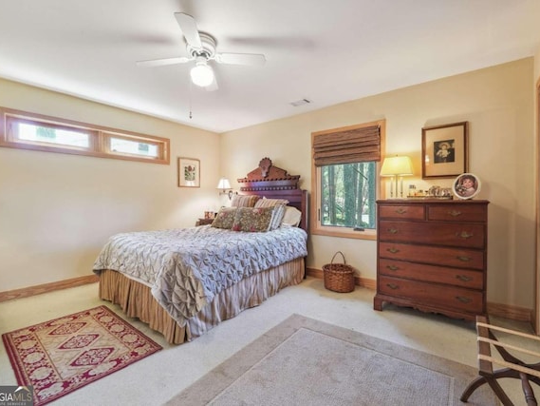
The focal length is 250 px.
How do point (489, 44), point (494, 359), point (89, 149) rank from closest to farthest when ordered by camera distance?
point (494, 359) → point (489, 44) → point (89, 149)

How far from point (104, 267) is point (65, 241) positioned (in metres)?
0.98

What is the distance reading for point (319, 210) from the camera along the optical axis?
396 centimetres

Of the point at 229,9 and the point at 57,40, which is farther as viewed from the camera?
the point at 57,40

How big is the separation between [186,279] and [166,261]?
0.71 feet

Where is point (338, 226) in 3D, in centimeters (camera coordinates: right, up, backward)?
(103, -35, -378)

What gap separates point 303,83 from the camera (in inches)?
120

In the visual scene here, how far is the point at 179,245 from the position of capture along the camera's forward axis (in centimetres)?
240

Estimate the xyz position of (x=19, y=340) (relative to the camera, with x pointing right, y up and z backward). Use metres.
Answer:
(-2.07, -1.14, -2.17)

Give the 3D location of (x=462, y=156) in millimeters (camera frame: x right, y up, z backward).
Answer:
(2102, 507, -2719)

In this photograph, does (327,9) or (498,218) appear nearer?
(327,9)

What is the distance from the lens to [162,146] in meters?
4.48

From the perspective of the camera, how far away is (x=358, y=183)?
359cm

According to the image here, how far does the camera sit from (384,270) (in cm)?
268

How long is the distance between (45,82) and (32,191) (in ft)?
4.33

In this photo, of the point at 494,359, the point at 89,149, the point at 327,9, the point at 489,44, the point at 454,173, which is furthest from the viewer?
the point at 89,149

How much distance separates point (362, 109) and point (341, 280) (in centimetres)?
230

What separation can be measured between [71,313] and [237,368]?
2049 millimetres

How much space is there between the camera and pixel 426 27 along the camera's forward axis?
79.8 inches

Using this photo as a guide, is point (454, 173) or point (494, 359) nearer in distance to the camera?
point (494, 359)

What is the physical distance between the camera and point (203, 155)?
5.09 m

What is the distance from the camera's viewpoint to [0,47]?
2.38 meters

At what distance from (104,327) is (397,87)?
162 inches
